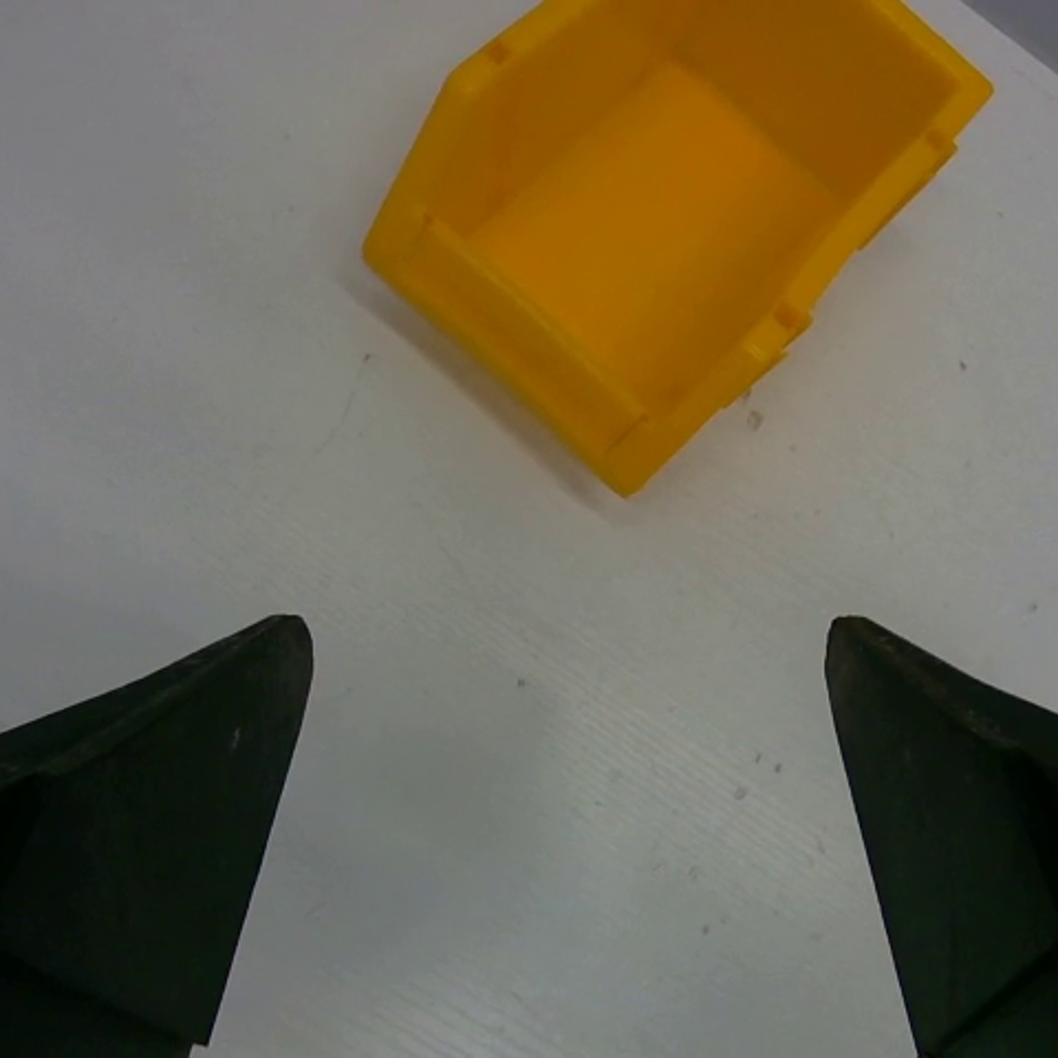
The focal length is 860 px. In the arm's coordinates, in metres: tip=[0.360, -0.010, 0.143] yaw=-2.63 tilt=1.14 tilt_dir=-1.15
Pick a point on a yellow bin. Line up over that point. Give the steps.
Yellow bin: pixel (633, 192)
Going straight down, the gripper lands at: (486, 731)
Offset right in the picture: about 0.047 m
Offset up in the picture: about 0.206 m
Picture right, in the arm's axes = (cos(yaw), sin(yaw)) = (cos(-2.63), sin(-2.63)) = (-0.872, -0.490)
Picture up, in the arm's axes = (-sin(yaw), cos(yaw)) = (0.490, -0.872)
Move = offset right * picture right + offset up * picture up = 0.047 * (-0.872, -0.490) + 0.206 * (0.490, -0.872) = (0.060, -0.203) m
Target = tip + move = (0.360, -0.010) + (0.060, -0.203) = (0.420, -0.213) m
Length of the move = sqrt(0.060^2 + (-0.203)^2) = 0.212 m
Lined up already (within 0.02 m)? 0.212 >= 0.02, so no
